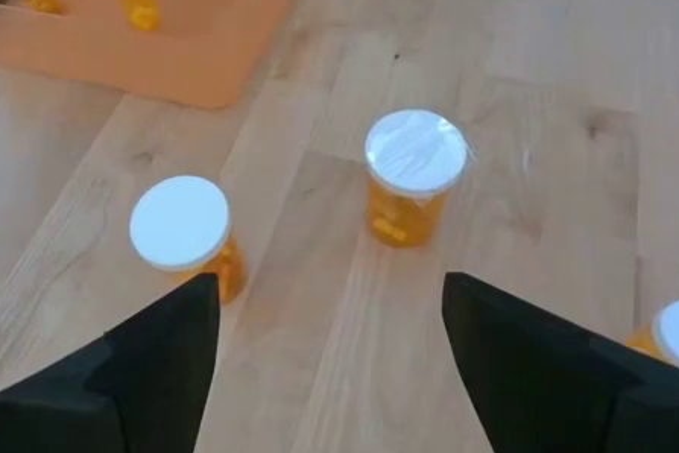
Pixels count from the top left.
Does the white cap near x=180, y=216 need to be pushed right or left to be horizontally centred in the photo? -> right
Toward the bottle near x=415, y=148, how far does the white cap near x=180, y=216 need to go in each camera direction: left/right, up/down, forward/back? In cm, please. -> right 10.4 centimeters, then up 3.1 centimeters, then forward 0.5 centimeters
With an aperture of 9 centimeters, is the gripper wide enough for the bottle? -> yes
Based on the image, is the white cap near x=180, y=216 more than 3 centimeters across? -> yes
